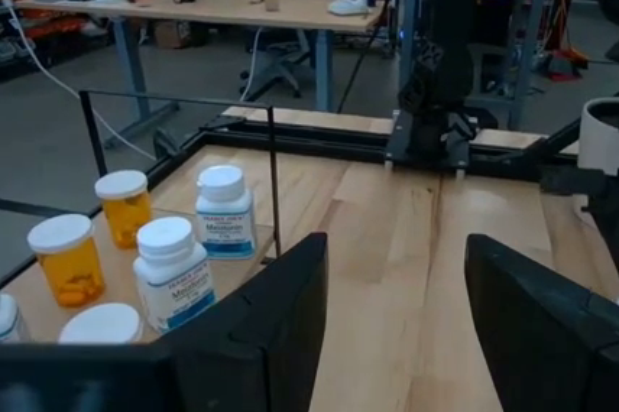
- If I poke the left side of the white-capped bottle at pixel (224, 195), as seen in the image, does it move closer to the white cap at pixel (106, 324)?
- No
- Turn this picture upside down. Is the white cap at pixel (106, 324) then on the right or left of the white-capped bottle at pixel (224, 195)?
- Right
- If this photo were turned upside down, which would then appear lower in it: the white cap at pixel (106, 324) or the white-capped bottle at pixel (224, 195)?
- The white-capped bottle
